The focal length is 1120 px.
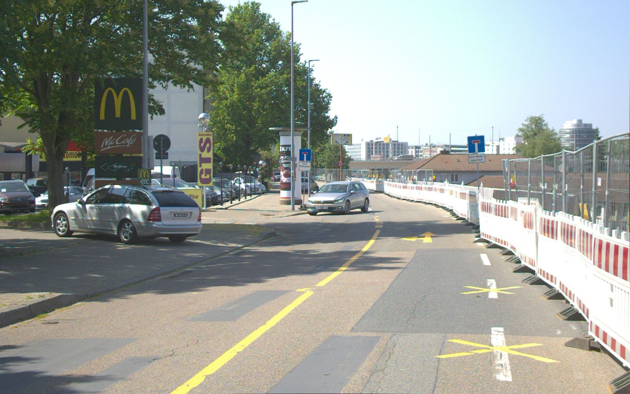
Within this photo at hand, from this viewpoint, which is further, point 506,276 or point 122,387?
point 506,276

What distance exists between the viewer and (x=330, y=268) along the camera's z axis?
19857mm

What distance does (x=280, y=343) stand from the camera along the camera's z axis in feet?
35.1

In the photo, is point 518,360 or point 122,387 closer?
point 122,387

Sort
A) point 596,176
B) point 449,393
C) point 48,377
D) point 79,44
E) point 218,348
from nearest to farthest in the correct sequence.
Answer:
point 449,393 < point 48,377 < point 218,348 < point 596,176 < point 79,44

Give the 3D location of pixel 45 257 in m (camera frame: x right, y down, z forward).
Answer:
(-5.19, 1.24, 21.82)

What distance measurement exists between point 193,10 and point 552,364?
25.8 meters

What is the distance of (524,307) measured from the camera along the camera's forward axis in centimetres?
1364

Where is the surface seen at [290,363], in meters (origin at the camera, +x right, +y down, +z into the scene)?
(-0.19, 1.42, 9.45)

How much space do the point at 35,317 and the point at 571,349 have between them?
633cm

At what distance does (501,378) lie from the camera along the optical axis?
8766mm

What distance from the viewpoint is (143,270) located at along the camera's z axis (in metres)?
19.9

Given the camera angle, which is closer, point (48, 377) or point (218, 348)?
point (48, 377)

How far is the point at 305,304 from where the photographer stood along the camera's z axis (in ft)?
45.8

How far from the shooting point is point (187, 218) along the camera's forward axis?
2620cm

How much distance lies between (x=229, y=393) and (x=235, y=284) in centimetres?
915

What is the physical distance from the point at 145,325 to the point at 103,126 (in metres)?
23.5

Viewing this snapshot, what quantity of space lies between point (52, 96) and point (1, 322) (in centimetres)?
2366

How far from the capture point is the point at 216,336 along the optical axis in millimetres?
11296

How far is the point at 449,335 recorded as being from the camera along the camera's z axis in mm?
11061

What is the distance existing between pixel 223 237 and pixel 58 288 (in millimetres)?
13644

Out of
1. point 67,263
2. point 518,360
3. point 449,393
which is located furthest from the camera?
point 67,263

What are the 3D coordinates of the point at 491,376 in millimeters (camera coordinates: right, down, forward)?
(1389, 1419, 8765)
